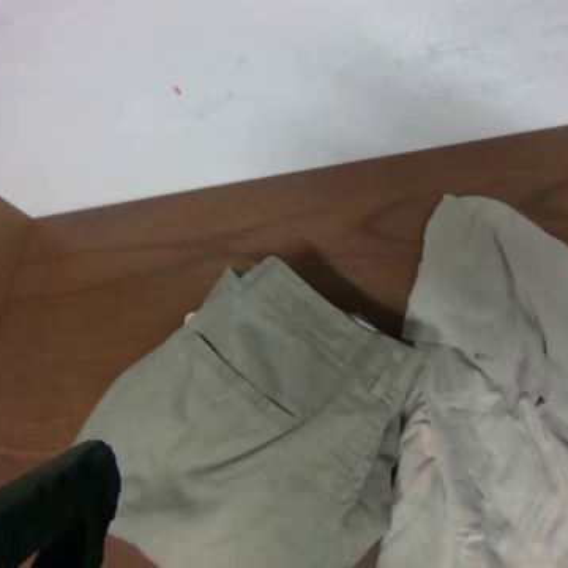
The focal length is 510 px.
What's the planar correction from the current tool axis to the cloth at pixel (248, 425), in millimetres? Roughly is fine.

91mm left / 220mm down

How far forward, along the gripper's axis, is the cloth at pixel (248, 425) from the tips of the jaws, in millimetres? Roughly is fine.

259mm

